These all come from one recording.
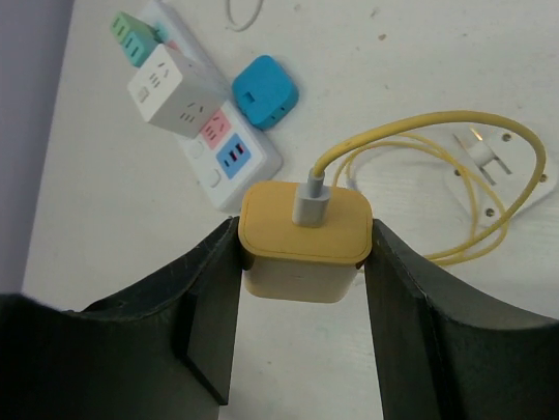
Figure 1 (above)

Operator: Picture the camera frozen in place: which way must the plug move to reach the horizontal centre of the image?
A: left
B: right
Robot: B
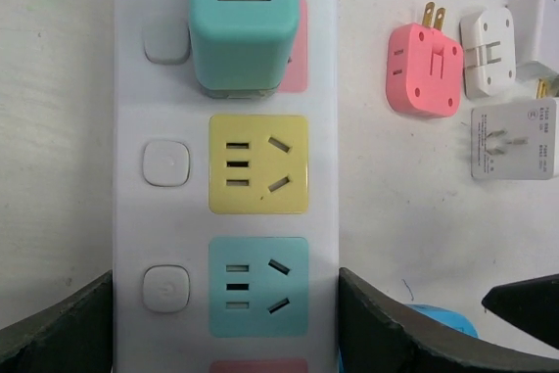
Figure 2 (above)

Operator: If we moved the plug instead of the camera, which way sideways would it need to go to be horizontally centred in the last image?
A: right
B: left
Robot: B
